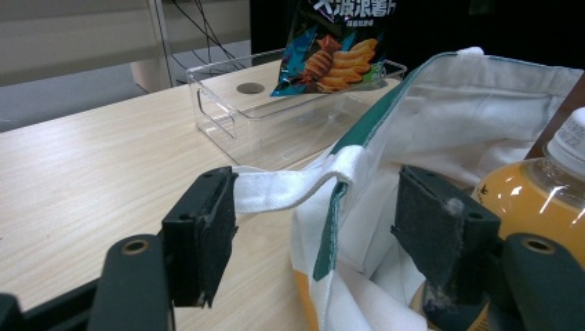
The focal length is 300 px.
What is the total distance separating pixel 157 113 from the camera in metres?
0.43

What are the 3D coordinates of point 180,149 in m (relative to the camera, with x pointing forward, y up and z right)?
(0.365, 0.019, -0.136)

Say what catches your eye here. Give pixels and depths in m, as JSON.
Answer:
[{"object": "white handle strap", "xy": [290, 189], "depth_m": 0.126}]

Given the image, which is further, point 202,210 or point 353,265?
point 353,265

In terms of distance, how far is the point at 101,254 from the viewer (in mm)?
242

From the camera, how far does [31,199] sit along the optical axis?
287mm

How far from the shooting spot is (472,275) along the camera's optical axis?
0.237 feet

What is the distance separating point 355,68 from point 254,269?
11.07 inches

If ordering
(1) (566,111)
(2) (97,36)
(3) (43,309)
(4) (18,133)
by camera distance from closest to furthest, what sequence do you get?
(3) (43,309) → (1) (566,111) → (4) (18,133) → (2) (97,36)

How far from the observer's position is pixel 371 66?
1.270 ft

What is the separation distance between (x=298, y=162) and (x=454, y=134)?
16.4 centimetres

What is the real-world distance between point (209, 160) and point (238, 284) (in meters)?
0.17

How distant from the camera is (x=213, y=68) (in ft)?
1.27

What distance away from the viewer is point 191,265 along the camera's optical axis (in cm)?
6.9

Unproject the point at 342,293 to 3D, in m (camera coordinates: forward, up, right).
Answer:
(0.151, -0.065, 0.026)

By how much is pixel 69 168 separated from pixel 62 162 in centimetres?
1.8

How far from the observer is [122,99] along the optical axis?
1.88 meters

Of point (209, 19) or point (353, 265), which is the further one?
point (209, 19)
